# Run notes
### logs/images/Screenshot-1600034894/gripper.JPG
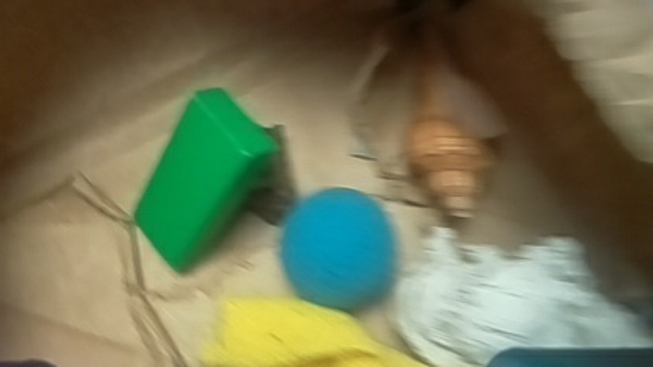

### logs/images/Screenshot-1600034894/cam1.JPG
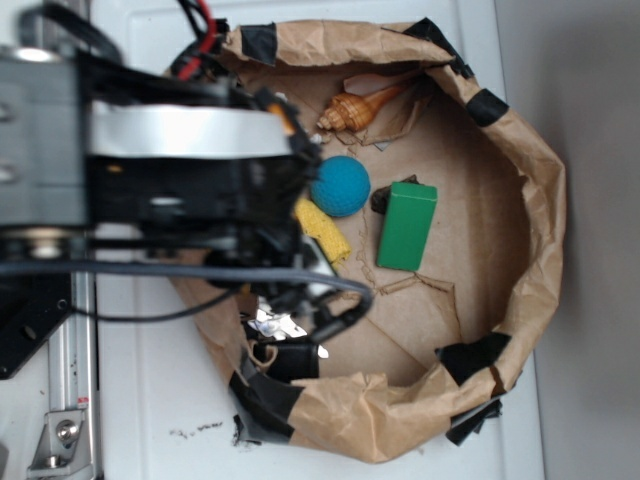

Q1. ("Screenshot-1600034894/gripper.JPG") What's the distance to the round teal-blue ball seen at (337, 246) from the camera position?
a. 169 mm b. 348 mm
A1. a

